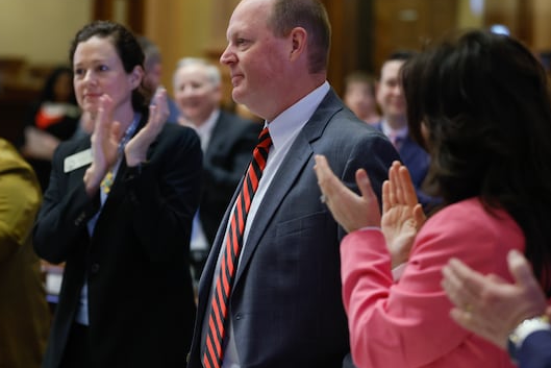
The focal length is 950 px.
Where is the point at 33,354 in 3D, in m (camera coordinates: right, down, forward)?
(-0.78, 0.55, 3.06)

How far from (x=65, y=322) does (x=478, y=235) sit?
148 centimetres

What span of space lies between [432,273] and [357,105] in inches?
194

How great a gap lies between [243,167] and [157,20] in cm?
441

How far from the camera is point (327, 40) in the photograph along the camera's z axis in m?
2.27

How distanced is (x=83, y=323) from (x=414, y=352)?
1.32 meters

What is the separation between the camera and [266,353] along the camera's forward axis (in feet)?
6.51

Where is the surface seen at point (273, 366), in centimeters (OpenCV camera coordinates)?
(0, 38, 198)

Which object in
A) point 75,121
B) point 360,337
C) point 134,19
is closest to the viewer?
point 360,337

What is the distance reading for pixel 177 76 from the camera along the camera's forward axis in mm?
5193

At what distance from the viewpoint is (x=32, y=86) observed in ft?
30.1

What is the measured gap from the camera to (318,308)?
200cm

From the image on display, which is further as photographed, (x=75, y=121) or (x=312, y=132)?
(x=75, y=121)

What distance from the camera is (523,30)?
932 cm

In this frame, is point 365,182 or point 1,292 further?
point 1,292

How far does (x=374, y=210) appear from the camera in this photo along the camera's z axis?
1.72 metres

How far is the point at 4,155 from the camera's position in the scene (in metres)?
3.03

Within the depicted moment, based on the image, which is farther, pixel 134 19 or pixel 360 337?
pixel 134 19

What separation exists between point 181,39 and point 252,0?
21.8ft

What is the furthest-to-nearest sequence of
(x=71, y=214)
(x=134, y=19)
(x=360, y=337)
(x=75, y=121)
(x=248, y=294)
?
(x=134, y=19)
(x=75, y=121)
(x=71, y=214)
(x=248, y=294)
(x=360, y=337)

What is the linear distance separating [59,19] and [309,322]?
8.43 m

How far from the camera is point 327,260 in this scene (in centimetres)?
200

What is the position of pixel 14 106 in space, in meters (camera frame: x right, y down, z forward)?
(-2.45, -0.72, 8.81)
